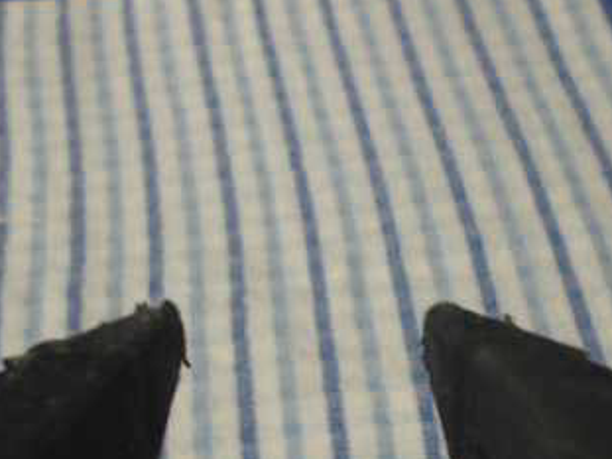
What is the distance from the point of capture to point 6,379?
0.114m

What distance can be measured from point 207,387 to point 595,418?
0.991 feet

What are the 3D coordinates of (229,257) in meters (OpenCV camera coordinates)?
(-0.026, 0.009, 0.439)

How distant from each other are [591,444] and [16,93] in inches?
17.28

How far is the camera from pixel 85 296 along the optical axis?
0.429m

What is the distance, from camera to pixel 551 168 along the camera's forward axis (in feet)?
1.520

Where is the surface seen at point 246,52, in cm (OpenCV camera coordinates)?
(-2.4, -7.2, 52.1)

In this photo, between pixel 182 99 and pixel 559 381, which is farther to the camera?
pixel 182 99

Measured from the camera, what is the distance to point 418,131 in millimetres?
482

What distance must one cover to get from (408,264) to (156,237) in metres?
0.089

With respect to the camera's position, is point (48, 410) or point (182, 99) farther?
point (182, 99)

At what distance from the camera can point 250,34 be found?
1.737 ft

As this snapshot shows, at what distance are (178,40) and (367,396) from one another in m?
0.200

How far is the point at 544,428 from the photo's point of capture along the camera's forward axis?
10.5 centimetres

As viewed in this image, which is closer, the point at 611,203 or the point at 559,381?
the point at 559,381

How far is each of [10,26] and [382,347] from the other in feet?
0.769

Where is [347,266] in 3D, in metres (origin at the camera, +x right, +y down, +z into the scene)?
(0.014, 0.013, 0.433)

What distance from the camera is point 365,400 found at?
39.2 cm

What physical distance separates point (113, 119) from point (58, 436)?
1.326 feet

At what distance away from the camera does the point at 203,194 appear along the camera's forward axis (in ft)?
1.517

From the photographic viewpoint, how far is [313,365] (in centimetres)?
40.3
